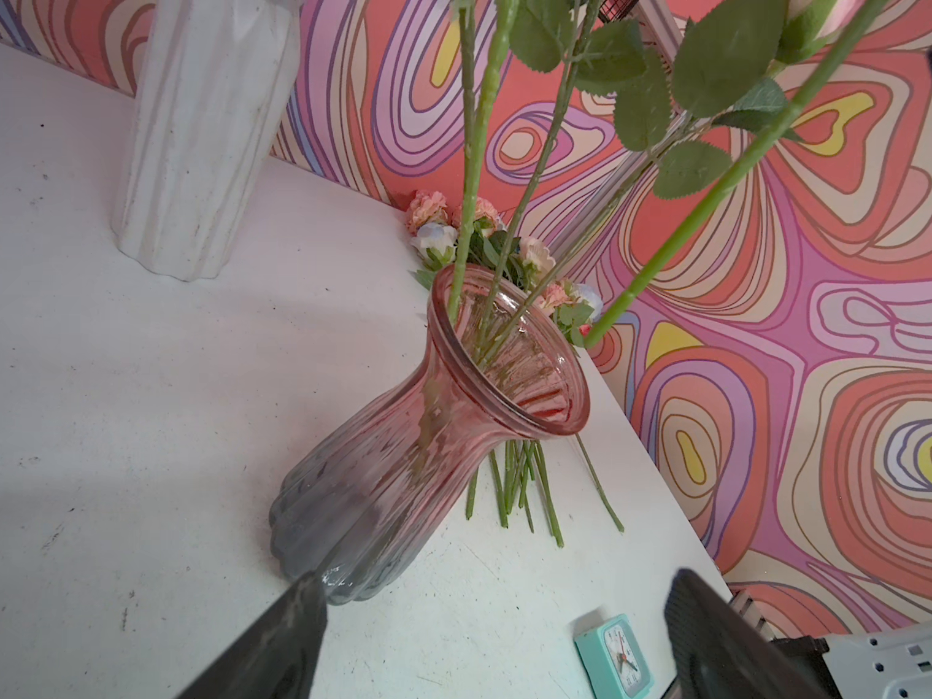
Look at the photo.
Prompt: Rejecting the object shown higher in the frame, which of the teal clock or the white vase would be chosen?
Response: the teal clock

Prompt: If the teal clock is dragged toward the white vase, which side of the teal clock trails, right or left?
Response: right

Prompt: If a vertical line is drawn on the image halfway between the teal clock and the white vase, is the teal clock to its left or right?
Response: right

Prompt: Which statement about distance from the camera is false: the teal clock is nearer or the white vase is nearer?
Response: the teal clock is nearer

